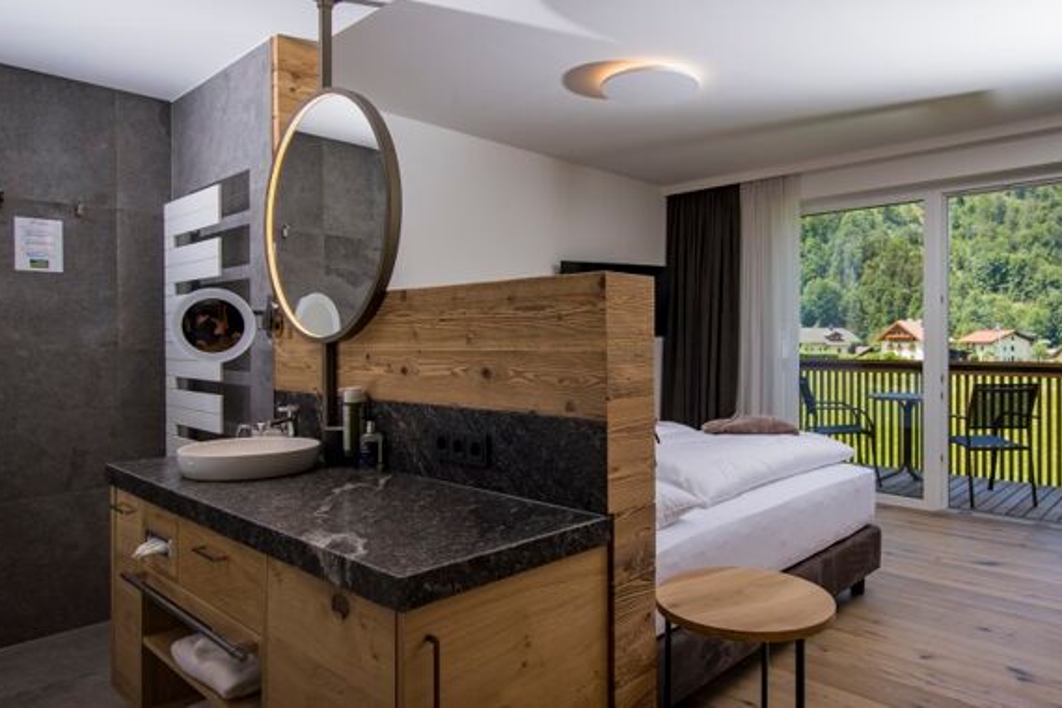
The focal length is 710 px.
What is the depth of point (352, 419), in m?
1.965
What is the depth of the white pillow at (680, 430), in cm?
348.6
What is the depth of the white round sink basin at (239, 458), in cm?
184.7
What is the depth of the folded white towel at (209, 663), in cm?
153.0
